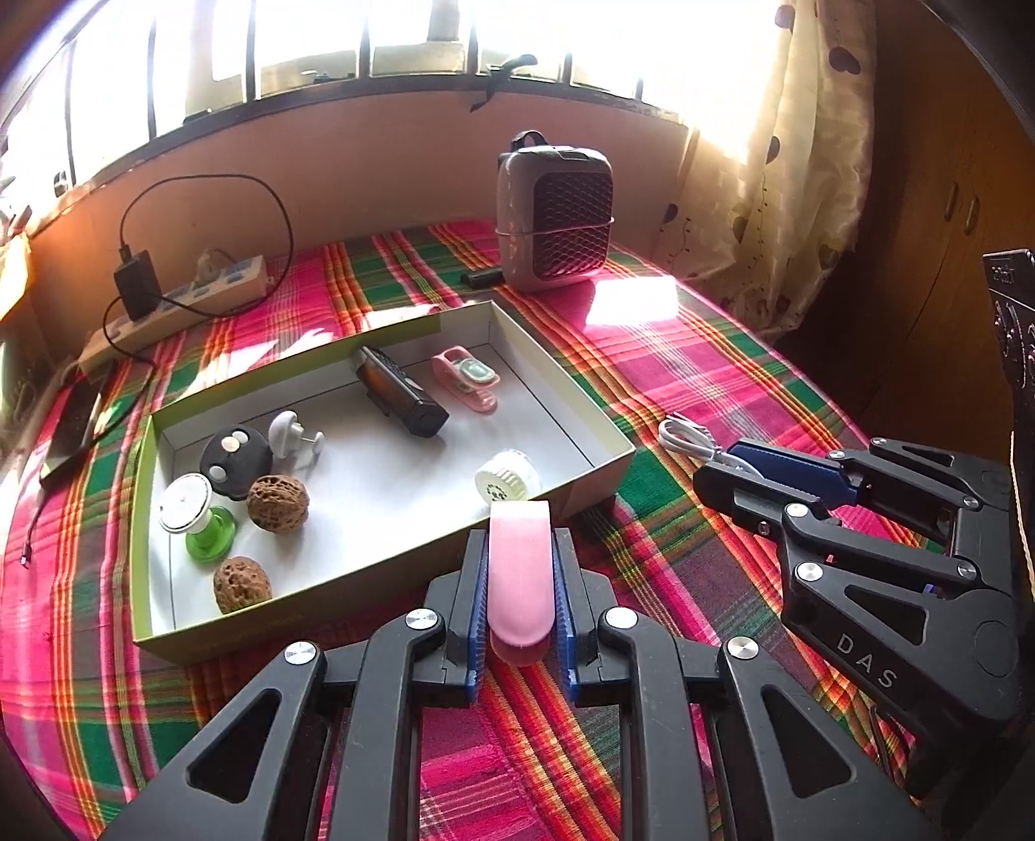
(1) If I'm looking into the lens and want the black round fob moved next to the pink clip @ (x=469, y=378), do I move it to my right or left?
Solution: left
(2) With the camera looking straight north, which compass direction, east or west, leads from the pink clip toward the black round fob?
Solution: west
